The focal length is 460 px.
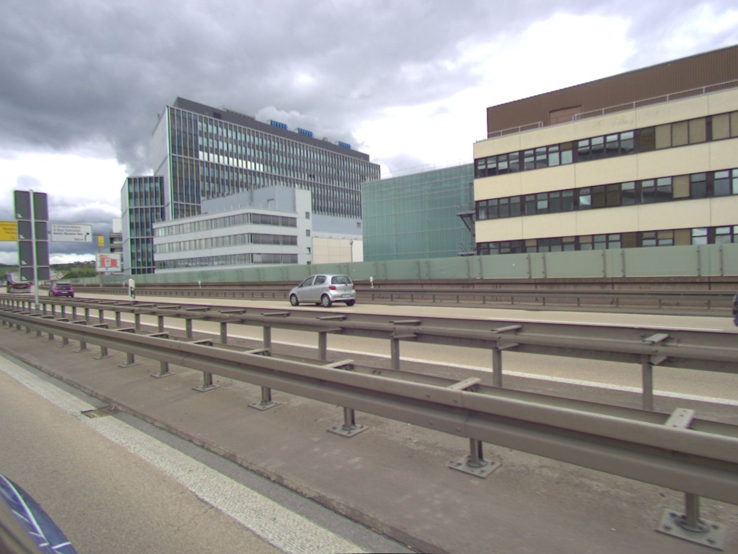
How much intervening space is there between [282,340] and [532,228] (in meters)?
38.7

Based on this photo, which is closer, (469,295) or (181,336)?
(181,336)

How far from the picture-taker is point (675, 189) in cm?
3611

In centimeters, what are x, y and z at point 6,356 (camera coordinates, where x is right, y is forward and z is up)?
(-760, 1001, -162)

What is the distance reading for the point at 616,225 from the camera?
38772 mm

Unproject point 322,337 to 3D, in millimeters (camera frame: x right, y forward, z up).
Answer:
(-964, 9633, -1214)

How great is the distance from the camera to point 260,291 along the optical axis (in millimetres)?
31033

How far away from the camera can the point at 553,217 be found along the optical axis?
42030mm

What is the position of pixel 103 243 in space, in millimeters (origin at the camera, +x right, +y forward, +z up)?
(-36393, 64901, 4468)

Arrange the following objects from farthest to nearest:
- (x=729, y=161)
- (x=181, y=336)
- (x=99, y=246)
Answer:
(x=99, y=246)
(x=729, y=161)
(x=181, y=336)

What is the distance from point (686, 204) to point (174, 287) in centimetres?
4537

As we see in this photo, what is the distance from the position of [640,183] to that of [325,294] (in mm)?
31404

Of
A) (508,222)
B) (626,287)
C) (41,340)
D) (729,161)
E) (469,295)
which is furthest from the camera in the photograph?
(508,222)

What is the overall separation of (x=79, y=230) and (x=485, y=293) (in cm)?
6214

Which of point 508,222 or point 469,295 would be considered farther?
point 508,222

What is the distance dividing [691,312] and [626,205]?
2846 cm

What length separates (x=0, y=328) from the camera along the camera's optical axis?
15.1 meters

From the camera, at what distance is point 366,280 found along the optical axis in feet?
67.0

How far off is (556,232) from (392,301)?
25.5 m

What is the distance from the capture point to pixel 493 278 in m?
20.0

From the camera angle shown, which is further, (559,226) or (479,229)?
(479,229)

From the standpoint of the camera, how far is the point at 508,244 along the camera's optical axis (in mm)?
45020

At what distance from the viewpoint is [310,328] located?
7.00 metres
